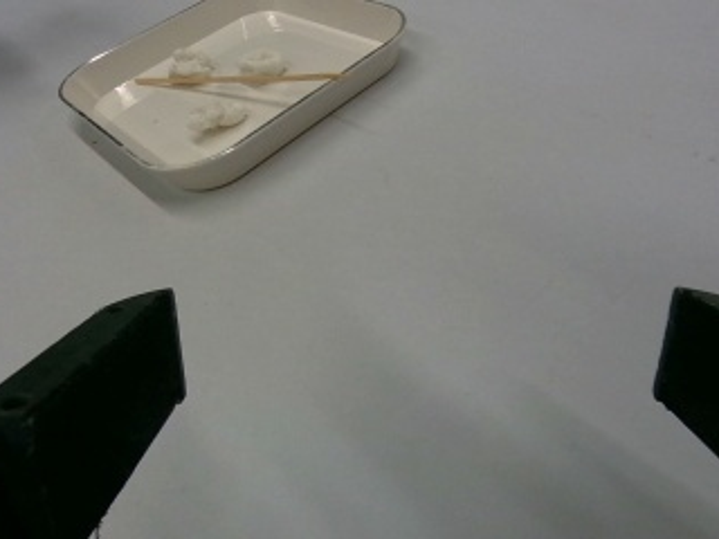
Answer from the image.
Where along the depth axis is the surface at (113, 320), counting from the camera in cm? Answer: In this image, the depth of the surface at (113, 320) is roughly 7.7 centimetres.
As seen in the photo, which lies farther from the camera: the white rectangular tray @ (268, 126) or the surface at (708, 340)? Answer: As for the white rectangular tray @ (268, 126) and the surface at (708, 340), the farther away is the white rectangular tray @ (268, 126).
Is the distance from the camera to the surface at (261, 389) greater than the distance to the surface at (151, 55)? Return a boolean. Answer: False
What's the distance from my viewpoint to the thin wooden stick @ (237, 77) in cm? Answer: The thin wooden stick @ (237, 77) sits 26.1 centimetres from the camera.
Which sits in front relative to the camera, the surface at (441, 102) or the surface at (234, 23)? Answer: In this photo, of the surface at (441, 102) and the surface at (234, 23), the one closer to the camera is the surface at (441, 102).
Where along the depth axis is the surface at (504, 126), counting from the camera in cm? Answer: From the viewpoint of this photo, the surface at (504, 126) is 20.2 centimetres away.
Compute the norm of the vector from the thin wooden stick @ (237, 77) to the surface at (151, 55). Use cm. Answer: Between the thin wooden stick @ (237, 77) and the surface at (151, 55), the distance is 7.4 centimetres.
